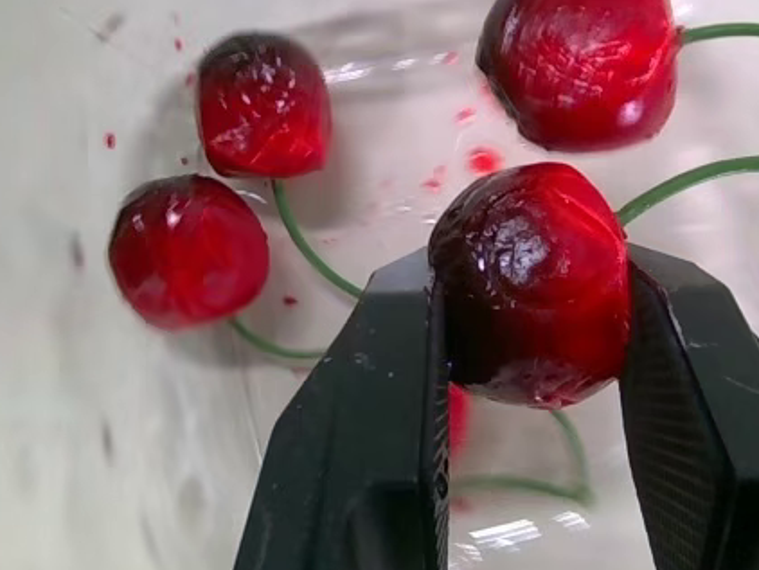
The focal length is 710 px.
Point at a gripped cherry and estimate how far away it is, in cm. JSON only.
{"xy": [187, 252], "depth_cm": 13.3}
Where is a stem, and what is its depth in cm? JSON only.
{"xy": [315, 261], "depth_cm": 15.9}
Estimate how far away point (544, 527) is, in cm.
15.4
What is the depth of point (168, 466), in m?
0.154
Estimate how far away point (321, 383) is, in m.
0.069
